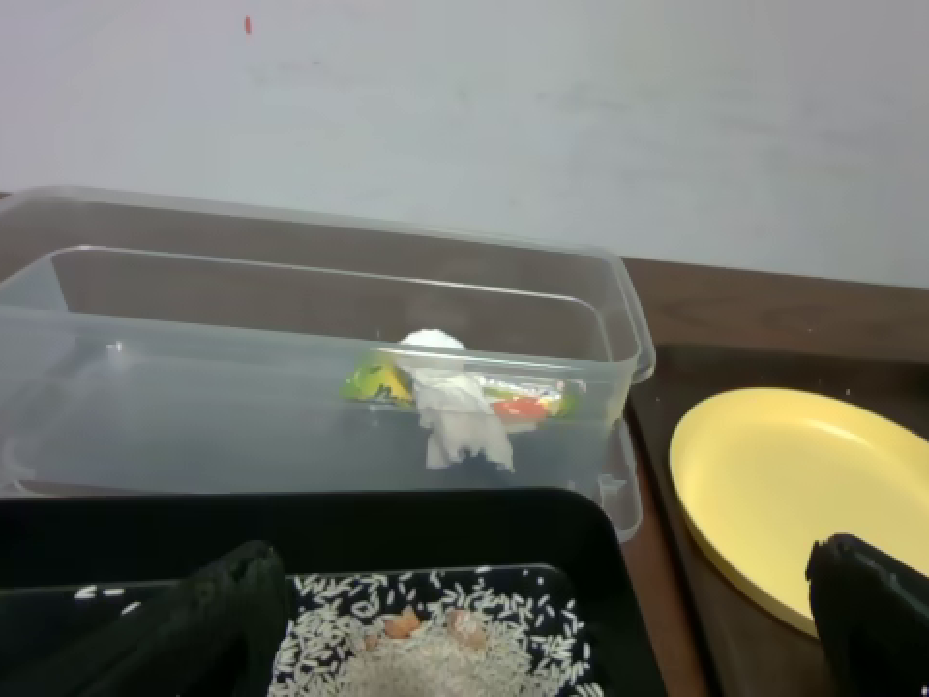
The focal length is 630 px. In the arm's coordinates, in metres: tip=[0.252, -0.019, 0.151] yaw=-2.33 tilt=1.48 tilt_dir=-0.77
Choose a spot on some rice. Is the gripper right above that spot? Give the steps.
Rice: pixel (442, 649)
Spot straight below the gripper: below the picture
Error right in the picture ≈ -0.015 m
Error up in the picture ≈ 0.084 m
Picture right, in the arm's axes = (cos(yaw), sin(yaw)) = (cos(-2.33), sin(-2.33)) = (-0.688, -0.725)
Picture up, in the arm's axes = (-sin(yaw), cos(yaw)) = (0.725, -0.688)
Move = error right * picture right + error up * picture up = -0.015 * (-0.688, -0.725) + 0.084 * (0.725, -0.688) = (0.071, -0.047) m
Target = tip + move = (0.252, -0.019) + (0.071, -0.047) = (0.323, -0.066) m
Distance to move = sqrt(0.071^2 + (-0.047)^2) = 0.085 m
Lined up (within 0.02 m)? 0.085 >= 0.02, so no
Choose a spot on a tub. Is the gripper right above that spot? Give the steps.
Tub: pixel (211, 332)
Spot straight below the gripper: below the picture
Error right in the picture ≈ -0.115 m
Error up in the picture ≈ 0.137 m
Picture right, in the arm's axes = (cos(yaw), sin(yaw)) = (cos(-2.33), sin(-2.33)) = (-0.688, -0.725)
Picture up, in the arm's axes = (-sin(yaw), cos(yaw)) = (0.725, -0.688)
Move = error right * picture right + error up * picture up = -0.115 * (-0.688, -0.725) + 0.137 * (0.725, -0.688) = (0.178, -0.011) m
Target = tip + move = (0.252, -0.019) + (0.178, -0.011) = (0.430, -0.030) m
Distance to move = sqrt(0.178^2 + (-0.011)^2) = 0.178 m
Lined up (within 0.02 m)? 0.178 >= 0.02, so no
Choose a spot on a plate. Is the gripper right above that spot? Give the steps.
Plate: pixel (850, 506)
Spot straight below the gripper: below the picture
Error right in the picture ≈ 0.197 m
Error up in the picture ≈ 0.189 m
Picture right, in the arm's axes = (cos(yaw), sin(yaw)) = (cos(-2.33), sin(-2.33)) = (-0.688, -0.725)
Picture up, in the arm's axes = (-sin(yaw), cos(yaw)) = (0.725, -0.688)
Move = error right * picture right + error up * picture up = 0.197 * (-0.688, -0.725) + 0.189 * (0.725, -0.688) = (0.001, -0.273) m
Target = tip + move = (0.252, -0.019) + (0.001, -0.273) = (0.253, -0.292) m
Distance to move = sqrt(0.001^2 + (-0.273)^2) = 0.273 m
Lined up (within 0.02 m)? 0.273 >= 0.02, so no
